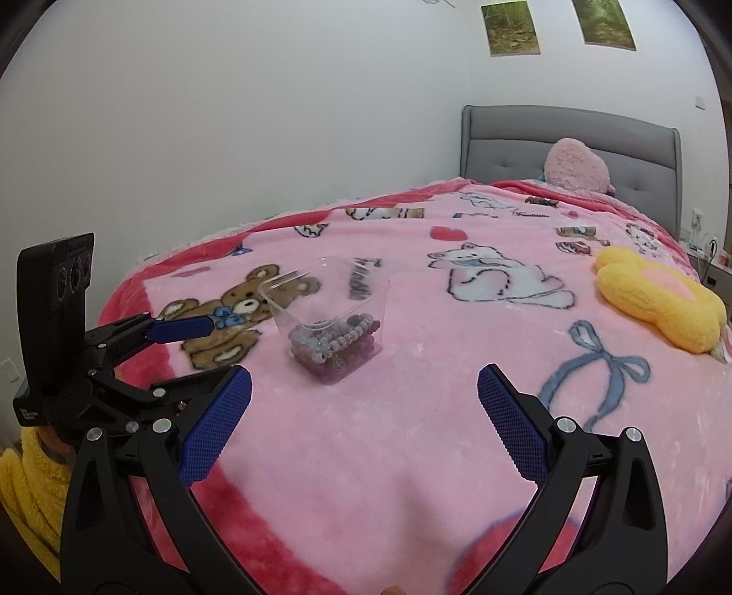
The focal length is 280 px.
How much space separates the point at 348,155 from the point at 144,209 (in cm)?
87.6

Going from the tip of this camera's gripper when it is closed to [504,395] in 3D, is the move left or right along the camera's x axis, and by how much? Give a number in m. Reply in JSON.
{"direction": "right", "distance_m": 0.049}

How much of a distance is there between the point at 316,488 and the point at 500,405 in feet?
0.411

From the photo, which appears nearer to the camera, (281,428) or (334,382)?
(281,428)

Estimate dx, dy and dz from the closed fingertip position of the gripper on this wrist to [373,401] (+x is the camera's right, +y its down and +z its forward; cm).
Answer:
(0.6, 5.2, 8.0)

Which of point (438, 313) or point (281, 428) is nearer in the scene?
point (281, 428)

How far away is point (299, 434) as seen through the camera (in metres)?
0.179

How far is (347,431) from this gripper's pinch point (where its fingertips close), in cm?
8.5

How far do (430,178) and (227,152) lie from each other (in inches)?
46.87

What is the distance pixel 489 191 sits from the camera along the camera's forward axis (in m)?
1.228

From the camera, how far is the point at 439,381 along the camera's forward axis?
0.223 metres

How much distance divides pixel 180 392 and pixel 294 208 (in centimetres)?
103.7

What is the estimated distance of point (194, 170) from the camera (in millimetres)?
761

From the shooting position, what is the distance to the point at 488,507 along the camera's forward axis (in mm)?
117

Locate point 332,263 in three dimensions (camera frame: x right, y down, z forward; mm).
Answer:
(-52, -43, 466)

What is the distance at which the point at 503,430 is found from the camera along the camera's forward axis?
8.3cm

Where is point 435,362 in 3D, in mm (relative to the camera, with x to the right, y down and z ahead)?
(65, 67, 246)

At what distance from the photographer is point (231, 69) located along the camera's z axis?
0.698 meters

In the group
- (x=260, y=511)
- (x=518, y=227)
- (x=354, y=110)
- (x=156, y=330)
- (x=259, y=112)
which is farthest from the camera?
(x=354, y=110)

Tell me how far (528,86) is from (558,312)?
75.93 inches

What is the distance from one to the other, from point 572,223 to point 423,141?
1018 mm

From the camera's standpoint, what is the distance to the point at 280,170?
3.198 feet

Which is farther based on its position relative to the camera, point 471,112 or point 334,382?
point 471,112

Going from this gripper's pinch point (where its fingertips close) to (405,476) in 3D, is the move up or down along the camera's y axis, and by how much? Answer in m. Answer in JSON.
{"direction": "down", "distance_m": 0.081}

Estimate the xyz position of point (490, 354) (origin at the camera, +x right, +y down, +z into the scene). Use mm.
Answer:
(121, 63, 247)

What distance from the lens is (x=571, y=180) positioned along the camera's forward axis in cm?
111.6

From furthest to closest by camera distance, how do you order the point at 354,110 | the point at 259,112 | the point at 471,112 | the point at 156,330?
the point at 471,112 → the point at 354,110 → the point at 259,112 → the point at 156,330
